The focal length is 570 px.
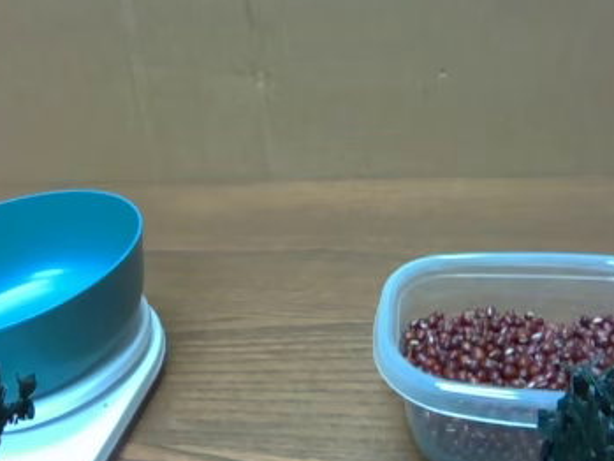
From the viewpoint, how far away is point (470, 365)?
30.4 cm

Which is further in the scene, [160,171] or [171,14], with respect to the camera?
[160,171]

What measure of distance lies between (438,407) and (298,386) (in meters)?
0.127

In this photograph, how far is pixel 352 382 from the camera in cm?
36.2

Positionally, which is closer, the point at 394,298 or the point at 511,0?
the point at 394,298

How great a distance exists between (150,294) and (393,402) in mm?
223

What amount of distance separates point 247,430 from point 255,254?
19.8cm

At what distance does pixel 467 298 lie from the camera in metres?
0.343

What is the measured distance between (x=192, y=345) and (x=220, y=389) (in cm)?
5.1

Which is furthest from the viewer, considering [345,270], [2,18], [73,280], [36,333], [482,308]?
[2,18]

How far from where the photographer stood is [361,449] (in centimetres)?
31.8

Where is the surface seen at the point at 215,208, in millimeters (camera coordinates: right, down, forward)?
(-97, -24, 600)

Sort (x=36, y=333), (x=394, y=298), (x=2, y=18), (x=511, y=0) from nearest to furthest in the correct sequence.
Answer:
(x=36, y=333)
(x=394, y=298)
(x=511, y=0)
(x=2, y=18)

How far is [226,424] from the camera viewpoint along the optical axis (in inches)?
13.40

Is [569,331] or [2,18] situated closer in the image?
[569,331]

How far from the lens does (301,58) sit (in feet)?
1.918

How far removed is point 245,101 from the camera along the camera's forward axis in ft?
2.023

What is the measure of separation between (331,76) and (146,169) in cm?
25.2

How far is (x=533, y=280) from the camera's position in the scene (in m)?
0.337

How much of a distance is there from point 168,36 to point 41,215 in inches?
10.97

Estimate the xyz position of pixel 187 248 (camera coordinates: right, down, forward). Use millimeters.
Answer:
(-112, 17, 532)

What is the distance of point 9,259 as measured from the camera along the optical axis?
0.407m

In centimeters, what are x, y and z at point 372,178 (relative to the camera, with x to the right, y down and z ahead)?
(7.1, -5.8, 63.1)
